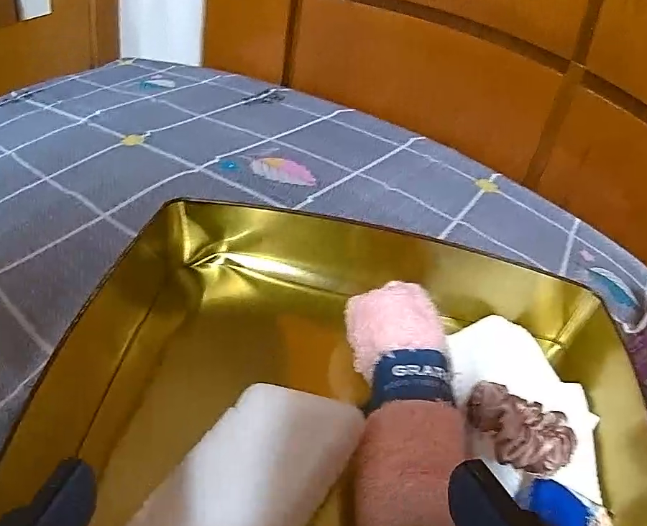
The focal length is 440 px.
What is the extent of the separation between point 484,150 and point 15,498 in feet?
1.854

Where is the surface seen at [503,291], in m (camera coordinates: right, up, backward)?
(0.112, -0.015, -0.260)

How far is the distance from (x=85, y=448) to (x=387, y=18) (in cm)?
56.7

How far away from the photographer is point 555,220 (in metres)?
0.425

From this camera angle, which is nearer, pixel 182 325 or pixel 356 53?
pixel 182 325

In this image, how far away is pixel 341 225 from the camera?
250 mm

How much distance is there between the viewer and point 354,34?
0.550m

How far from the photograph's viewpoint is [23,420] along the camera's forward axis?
0.122 m

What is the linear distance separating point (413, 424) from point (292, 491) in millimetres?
51

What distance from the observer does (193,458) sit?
151 millimetres

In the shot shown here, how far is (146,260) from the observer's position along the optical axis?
22.2cm

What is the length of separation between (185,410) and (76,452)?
57 mm

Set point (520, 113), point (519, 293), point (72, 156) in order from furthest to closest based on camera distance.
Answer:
point (520, 113), point (72, 156), point (519, 293)

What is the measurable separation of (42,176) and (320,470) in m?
0.364

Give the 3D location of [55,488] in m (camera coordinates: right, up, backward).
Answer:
(-0.058, -0.047, -0.073)

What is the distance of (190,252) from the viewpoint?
0.263m

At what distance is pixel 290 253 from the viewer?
0.868 feet

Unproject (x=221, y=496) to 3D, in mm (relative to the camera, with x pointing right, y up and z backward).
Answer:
(-35, -82, -137)

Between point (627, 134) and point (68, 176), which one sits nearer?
point (68, 176)

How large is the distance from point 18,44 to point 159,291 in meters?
1.634

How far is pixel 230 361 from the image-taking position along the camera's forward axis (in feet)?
0.727

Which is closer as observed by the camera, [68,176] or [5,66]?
[68,176]

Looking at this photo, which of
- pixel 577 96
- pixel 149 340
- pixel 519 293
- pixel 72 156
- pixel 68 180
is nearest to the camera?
pixel 149 340
